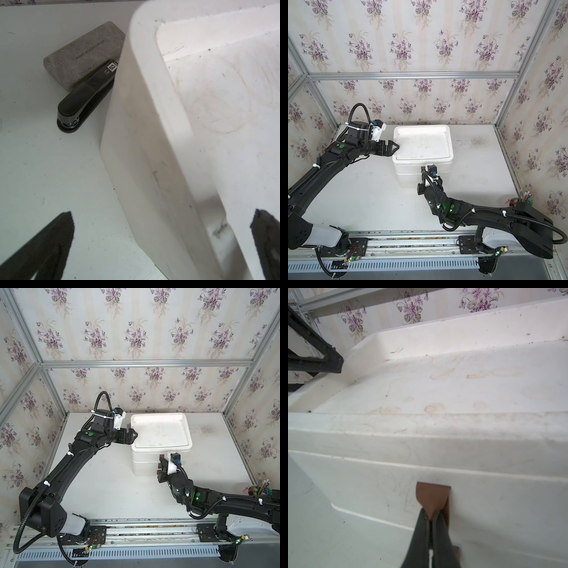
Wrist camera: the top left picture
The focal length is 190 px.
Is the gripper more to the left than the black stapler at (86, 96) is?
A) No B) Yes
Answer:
A
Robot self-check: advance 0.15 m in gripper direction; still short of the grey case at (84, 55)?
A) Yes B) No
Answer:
A
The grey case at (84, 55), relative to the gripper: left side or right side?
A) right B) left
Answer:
B
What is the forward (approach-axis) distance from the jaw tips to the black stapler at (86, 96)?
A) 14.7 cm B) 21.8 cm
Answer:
B
